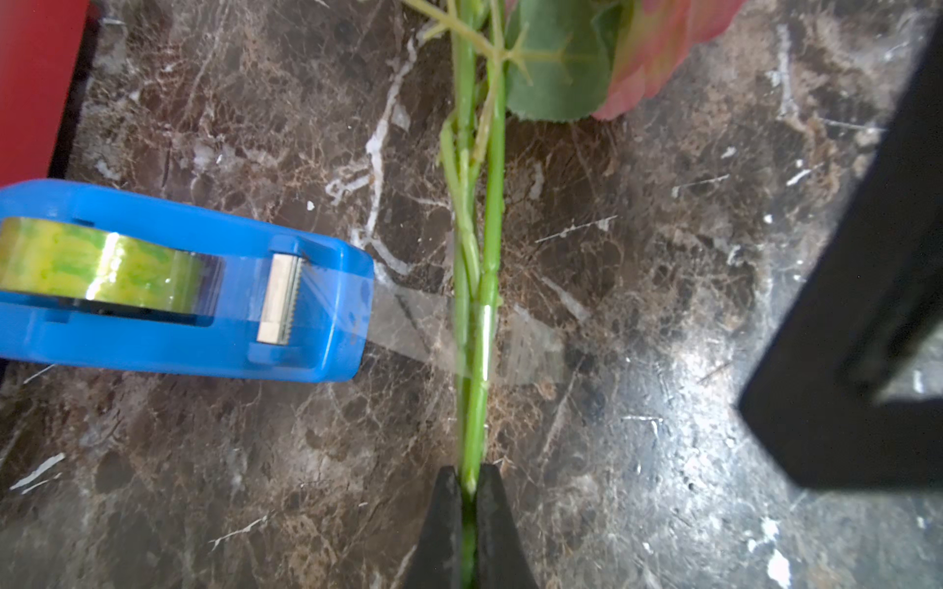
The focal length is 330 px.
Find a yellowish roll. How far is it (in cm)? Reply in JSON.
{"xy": [132, 266], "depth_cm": 9.6}
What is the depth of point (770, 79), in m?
0.139
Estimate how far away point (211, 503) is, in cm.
13.4
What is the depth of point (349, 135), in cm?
15.1
